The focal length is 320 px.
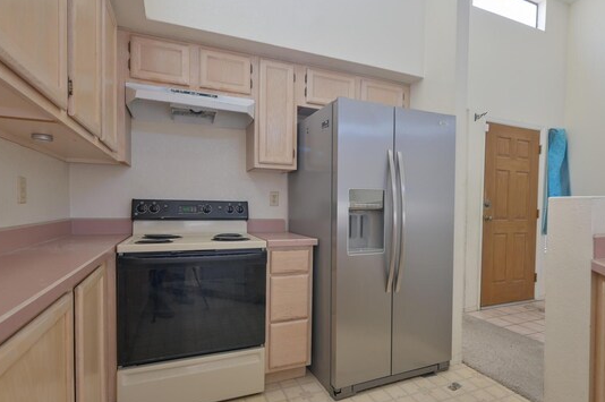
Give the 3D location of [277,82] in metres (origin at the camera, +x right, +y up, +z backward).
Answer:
(-0.18, 0.85, -2.35)

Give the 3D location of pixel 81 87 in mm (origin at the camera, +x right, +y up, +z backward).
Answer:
(-834, 425, -1258)

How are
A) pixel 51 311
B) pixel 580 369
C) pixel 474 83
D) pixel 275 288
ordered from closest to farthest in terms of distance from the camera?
pixel 51 311 < pixel 580 369 < pixel 275 288 < pixel 474 83

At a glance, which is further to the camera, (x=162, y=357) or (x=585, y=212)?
(x=162, y=357)

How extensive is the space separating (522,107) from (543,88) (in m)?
0.42

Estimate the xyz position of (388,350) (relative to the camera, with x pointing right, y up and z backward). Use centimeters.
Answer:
(55, -96, -203)

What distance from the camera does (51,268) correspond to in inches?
42.4

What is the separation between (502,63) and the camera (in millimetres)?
3645

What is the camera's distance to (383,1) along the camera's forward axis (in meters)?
2.63

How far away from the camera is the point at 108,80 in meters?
1.73

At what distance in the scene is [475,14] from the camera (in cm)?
348

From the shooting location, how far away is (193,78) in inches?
85.2

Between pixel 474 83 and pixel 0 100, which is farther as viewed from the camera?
pixel 474 83

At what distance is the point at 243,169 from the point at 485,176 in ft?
8.73

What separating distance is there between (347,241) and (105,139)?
54.4 inches

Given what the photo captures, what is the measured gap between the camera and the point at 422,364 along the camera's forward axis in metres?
2.12

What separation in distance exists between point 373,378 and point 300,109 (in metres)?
1.97

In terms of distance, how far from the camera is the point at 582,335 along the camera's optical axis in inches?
48.0

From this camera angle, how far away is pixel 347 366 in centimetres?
192

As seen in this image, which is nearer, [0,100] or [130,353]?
[0,100]

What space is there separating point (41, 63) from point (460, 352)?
111 inches

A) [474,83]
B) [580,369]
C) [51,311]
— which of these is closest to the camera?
[51,311]

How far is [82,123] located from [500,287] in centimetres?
409
